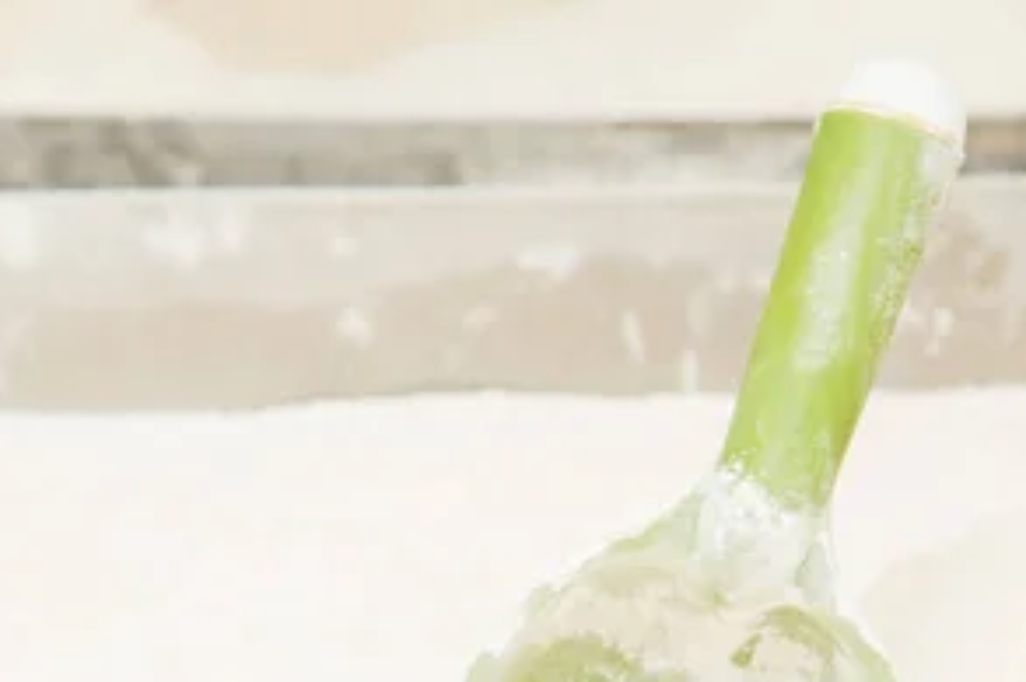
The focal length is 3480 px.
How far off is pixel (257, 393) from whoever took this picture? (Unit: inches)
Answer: about 46.5in
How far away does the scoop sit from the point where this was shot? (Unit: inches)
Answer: about 38.2in
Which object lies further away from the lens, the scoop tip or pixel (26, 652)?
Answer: pixel (26, 652)
